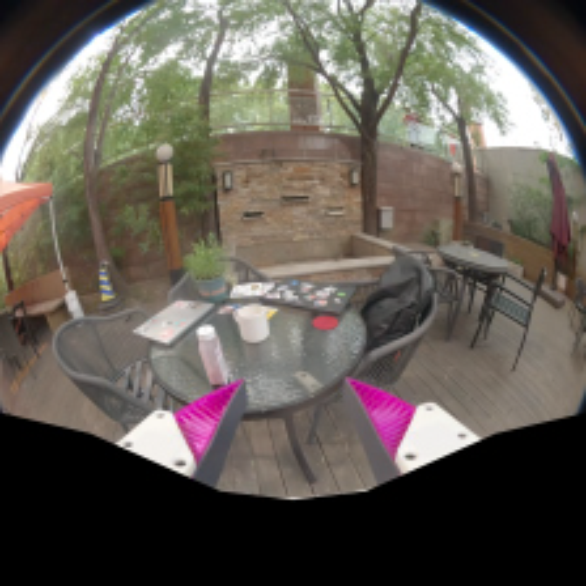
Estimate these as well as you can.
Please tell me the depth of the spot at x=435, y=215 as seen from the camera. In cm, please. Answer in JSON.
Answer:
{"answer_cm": 450}
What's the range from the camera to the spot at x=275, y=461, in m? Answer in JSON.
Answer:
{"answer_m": 0.68}
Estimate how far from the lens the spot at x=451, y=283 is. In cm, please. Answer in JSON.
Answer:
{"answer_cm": 169}
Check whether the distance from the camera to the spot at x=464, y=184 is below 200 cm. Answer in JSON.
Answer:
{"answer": false}
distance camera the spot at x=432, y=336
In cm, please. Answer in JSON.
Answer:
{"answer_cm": 158}
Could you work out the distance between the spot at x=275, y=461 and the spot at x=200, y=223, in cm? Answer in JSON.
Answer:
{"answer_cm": 349}
